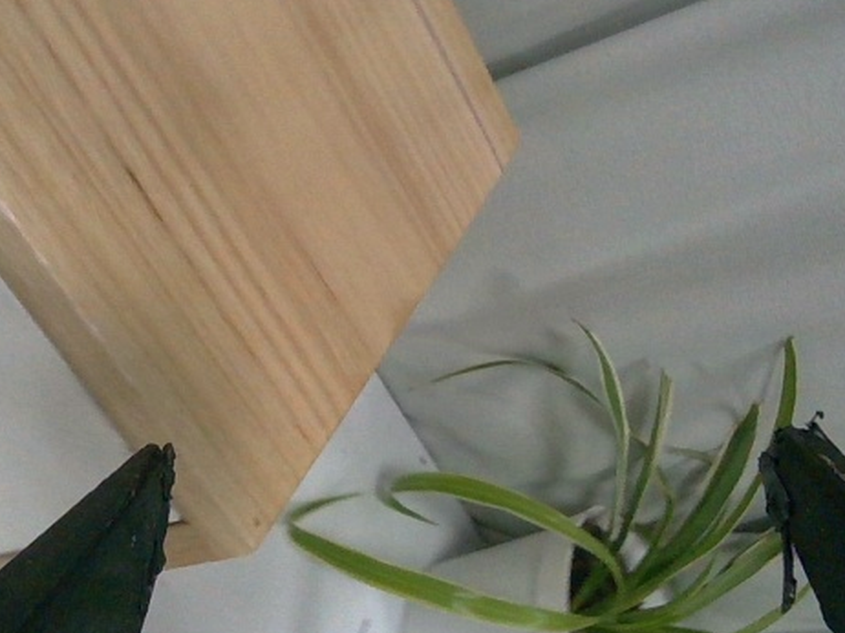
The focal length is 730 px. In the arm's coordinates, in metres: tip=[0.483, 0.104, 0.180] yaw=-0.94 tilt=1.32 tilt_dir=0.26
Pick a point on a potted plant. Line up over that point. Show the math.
Potted plant: at (569, 619)
Going straight down, the gripper lands at: (190, 510)
Gap right in the image ≈ 0.324 m
Gap up in the image ≈ 0.037 m, after correcting for the viewing angle (in raw pixels, the point is below the landing spot)
Image right, in the arm's axes = (cos(yaw), sin(yaw)) = (cos(-0.94), sin(-0.94)) = (0.590, -0.808)
Image up, in the arm's axes = (-sin(yaw), cos(yaw)) = (0.808, 0.590)
Move = gap right · image right + gap up · image up = 0.324 · (0.590, -0.808) + 0.037 · (0.808, 0.590) = (0.221, -0.240) m
New position = tip + move = (0.483, 0.104) + (0.221, -0.240) = (0.704, -0.136) m
Length of the move = √(0.221² + (-0.240)²) = 0.326 m
Already lined up (within 0.02 m)? 0.326 ≥ 0.02, so no
